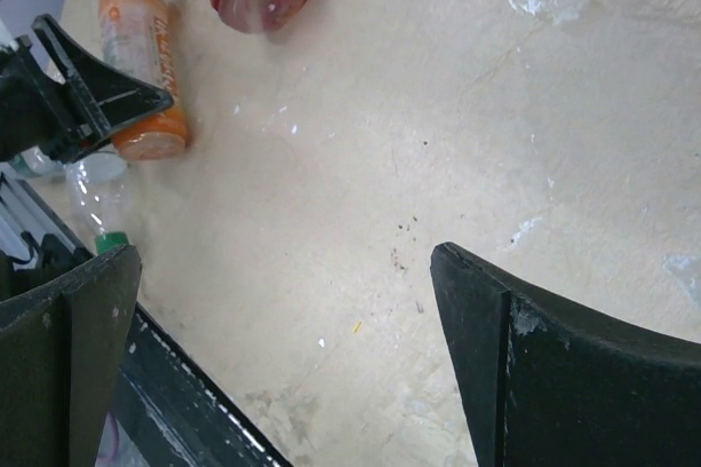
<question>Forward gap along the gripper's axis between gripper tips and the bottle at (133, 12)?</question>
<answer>13 inches</answer>
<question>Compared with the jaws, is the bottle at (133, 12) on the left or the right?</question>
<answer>left</answer>
